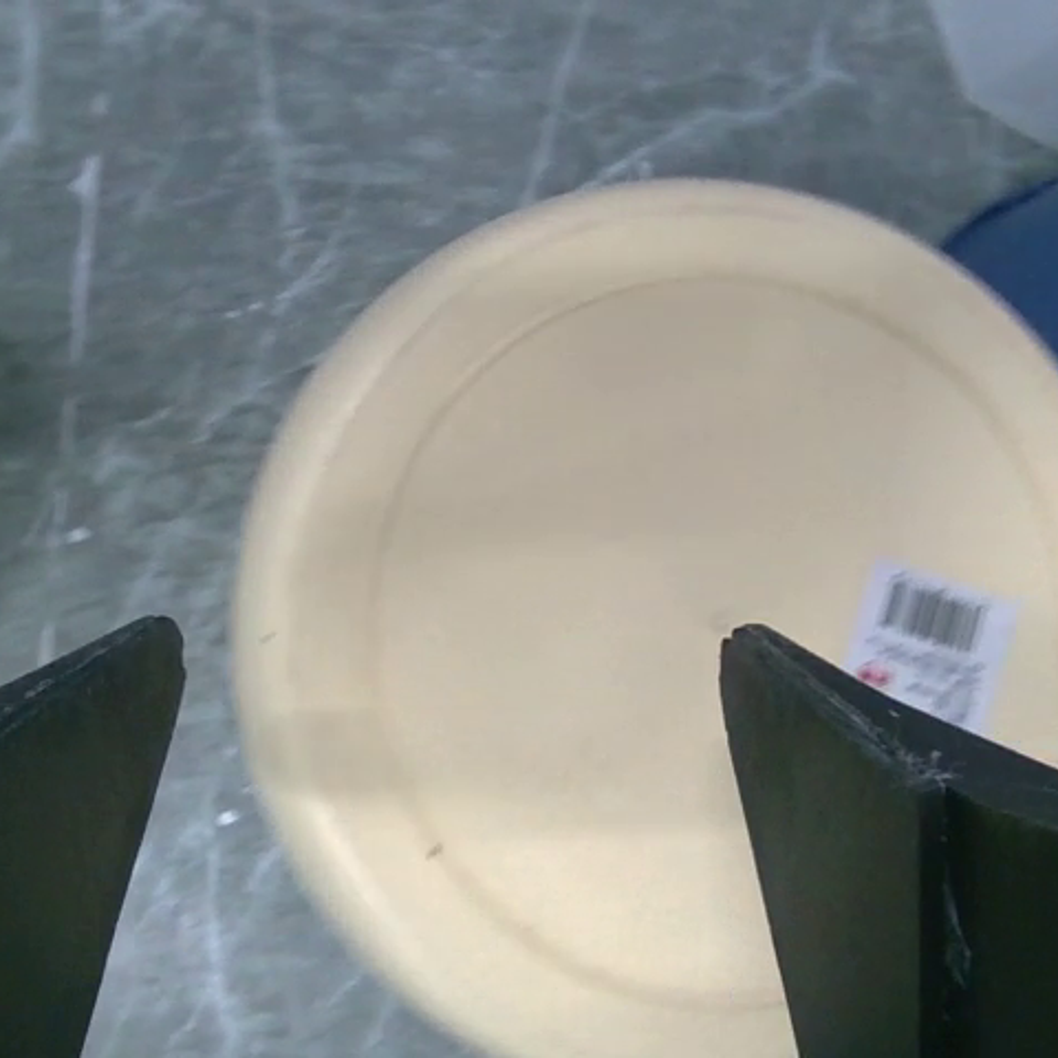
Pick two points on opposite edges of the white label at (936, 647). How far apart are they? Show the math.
Real size: about 3.2 cm
Edges: (860, 622), (1000, 669)
Size in pixels = sqrt((1000 - 860)^2 + (669 - 622)^2) = 148 px
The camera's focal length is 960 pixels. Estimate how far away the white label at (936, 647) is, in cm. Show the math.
Distance from the camera = focal length * real size / size in pixels = 960 * 3.2 / 148 = 20.8 cm
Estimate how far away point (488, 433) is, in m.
0.194
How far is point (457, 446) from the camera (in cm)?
19.4
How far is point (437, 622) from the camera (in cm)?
19.1
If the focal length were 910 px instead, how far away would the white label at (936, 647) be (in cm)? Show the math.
Distance from the camera = focal length * real size / size in pixels = 910 * 3.2 / 148 = 19.7 cm
